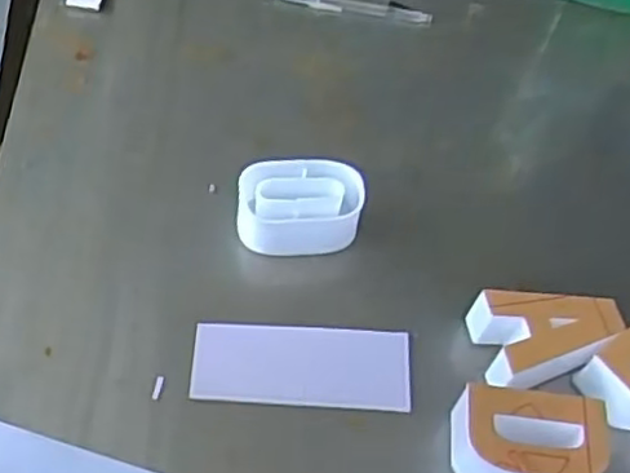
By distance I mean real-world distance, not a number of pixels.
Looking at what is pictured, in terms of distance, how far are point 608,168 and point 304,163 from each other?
0.255 metres

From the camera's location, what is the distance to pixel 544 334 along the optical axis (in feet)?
1.744

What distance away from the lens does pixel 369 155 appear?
0.636 m

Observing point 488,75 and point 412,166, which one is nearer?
point 412,166

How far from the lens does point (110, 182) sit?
2.012 feet

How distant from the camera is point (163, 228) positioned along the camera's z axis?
1.963 ft

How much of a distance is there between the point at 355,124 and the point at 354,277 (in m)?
0.133

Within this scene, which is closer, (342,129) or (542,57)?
(342,129)

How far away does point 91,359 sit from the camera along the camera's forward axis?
20.87 inches

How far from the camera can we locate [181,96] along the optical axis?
0.662 m

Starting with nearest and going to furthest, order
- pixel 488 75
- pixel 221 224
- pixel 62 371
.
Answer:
pixel 62 371
pixel 221 224
pixel 488 75

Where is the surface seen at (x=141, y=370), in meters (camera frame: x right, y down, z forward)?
(-0.110, 0.085, 0.531)

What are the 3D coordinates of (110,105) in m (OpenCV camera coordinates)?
(-0.158, -0.101, 0.647)

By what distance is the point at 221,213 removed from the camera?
0.609 metres

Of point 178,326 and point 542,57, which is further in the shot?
point 542,57

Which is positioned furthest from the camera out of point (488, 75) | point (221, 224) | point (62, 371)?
point (488, 75)

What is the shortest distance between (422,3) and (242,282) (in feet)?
1.061

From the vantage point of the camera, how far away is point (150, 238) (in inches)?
23.30

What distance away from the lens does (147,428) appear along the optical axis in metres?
0.518

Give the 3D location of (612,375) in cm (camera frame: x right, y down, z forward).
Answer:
(18.3, 8.5, 52.4)

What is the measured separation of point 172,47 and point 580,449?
44.1 cm

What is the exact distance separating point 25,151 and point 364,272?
0.872 ft

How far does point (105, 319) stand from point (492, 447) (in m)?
0.256
